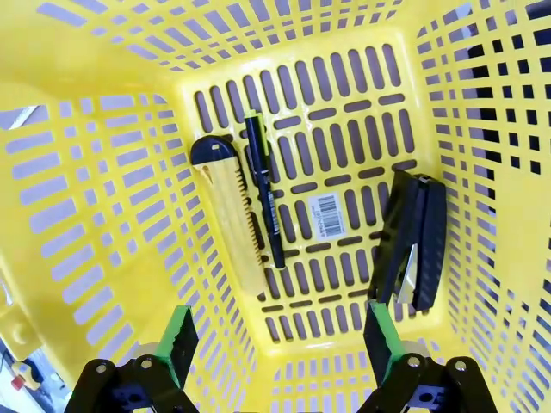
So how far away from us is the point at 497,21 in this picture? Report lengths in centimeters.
The depth is 10.2 cm.

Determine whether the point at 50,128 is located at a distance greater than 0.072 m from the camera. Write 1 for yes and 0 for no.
1

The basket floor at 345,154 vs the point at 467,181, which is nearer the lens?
It looks like the point at 467,181 is nearer.

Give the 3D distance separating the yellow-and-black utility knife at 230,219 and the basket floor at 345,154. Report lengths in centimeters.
I'd say 10.4 cm.

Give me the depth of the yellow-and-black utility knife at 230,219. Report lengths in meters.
Roughly 0.245 m.

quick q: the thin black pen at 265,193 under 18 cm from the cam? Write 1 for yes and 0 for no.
0

